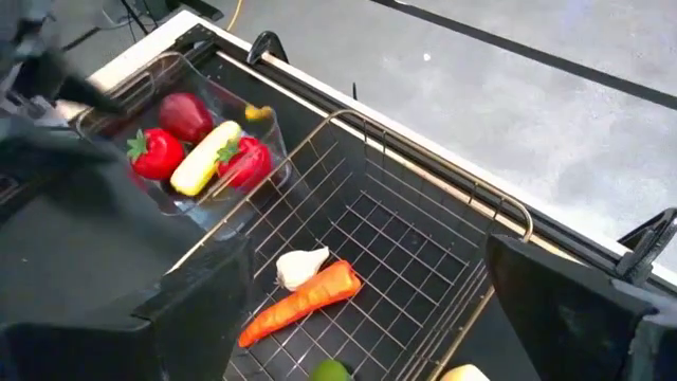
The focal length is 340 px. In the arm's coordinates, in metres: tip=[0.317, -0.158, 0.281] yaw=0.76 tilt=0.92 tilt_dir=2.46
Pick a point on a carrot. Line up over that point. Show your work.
Carrot: at (302, 302)
Going straight down, the gripper lands at: (403, 354)
Error right in the image ≈ -0.100 m
Error up in the image ≈ 0.048 m
Image right, in the arm's axes = (cos(yaw), sin(yaw)) = (cos(0.76), sin(0.76)) = (0.725, 0.689)
Image up, in the arm's axes = (-sin(yaw), cos(yaw)) = (-0.689, 0.725)
Move = error right × image right + error up × image up = -0.100 × (0.725, 0.689) + 0.048 × (-0.689, 0.725) = (-0.106, -0.034) m
New position = tip + move = (0.317, -0.158) + (-0.106, -0.034) = (0.211, -0.192) m
Length of the move = √((-0.106)² + (-0.034)²) = 0.111 m
Lined up to begin with (within 0.02 m)? 0.111 ≥ 0.02, so no
